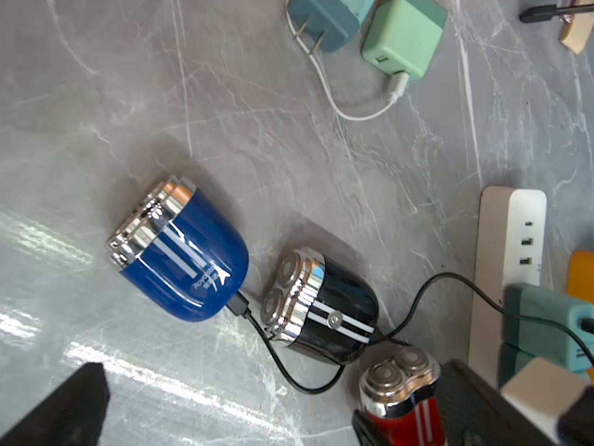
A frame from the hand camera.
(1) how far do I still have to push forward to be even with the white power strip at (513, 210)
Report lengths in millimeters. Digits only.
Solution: 164
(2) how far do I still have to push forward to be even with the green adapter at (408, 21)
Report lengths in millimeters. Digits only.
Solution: 180
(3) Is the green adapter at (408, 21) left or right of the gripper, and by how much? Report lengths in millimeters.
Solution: 84 to the right
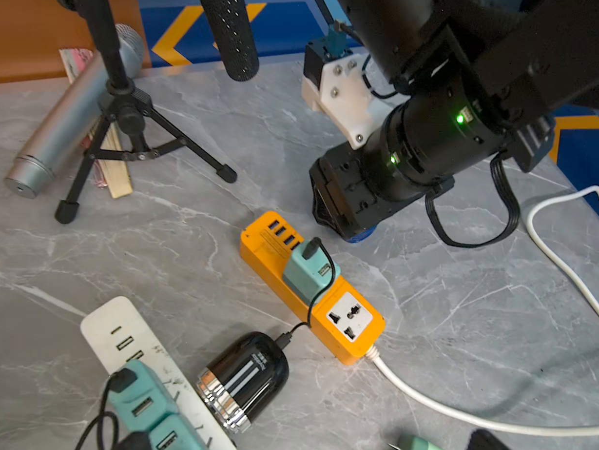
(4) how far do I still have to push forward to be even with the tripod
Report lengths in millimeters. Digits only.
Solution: 245
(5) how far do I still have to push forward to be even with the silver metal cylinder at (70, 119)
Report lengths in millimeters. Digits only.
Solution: 287
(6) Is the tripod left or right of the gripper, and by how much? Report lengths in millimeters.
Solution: 157 to the left
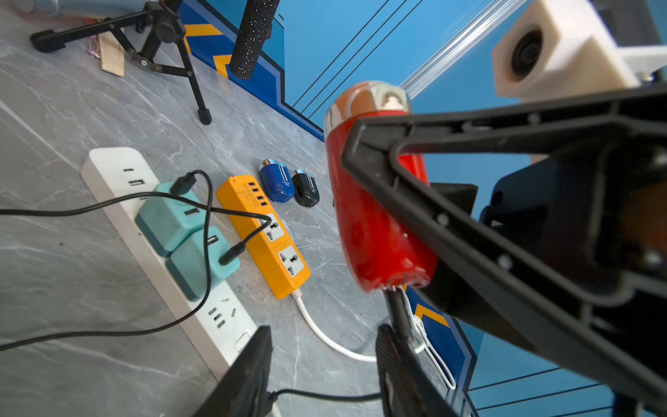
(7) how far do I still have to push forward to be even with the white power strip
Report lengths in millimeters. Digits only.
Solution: 129
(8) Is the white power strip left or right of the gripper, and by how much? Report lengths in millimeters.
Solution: 180 to the left
